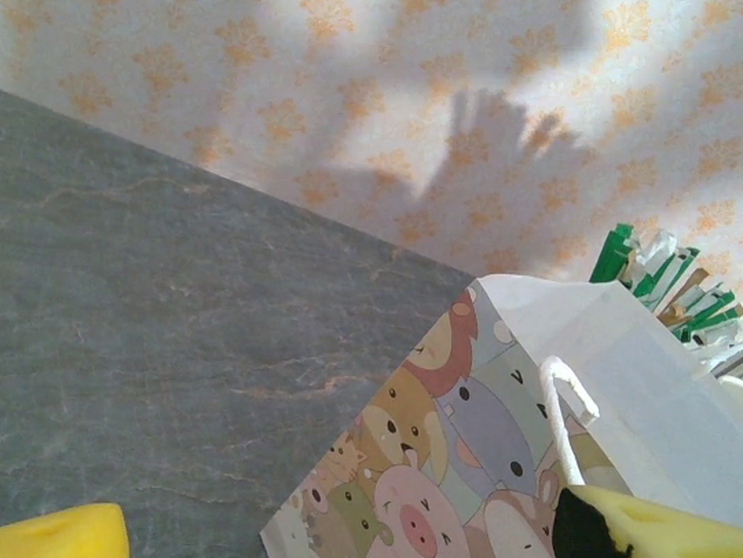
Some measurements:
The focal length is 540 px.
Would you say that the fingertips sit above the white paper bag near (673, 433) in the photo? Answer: No.
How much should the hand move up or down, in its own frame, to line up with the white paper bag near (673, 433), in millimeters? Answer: Down by 99 mm.
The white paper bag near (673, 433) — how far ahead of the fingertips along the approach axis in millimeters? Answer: 149 mm.
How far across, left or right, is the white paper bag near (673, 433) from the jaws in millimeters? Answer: Right by 168 mm.
